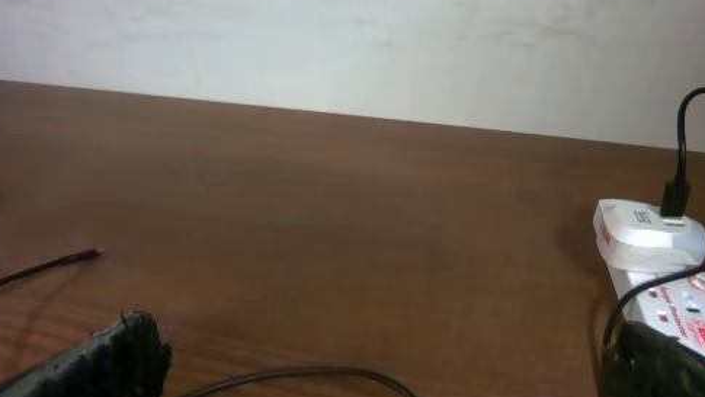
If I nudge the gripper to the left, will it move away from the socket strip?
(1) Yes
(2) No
1

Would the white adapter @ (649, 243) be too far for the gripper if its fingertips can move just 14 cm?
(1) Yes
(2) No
1

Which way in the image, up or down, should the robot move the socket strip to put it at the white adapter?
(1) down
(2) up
2

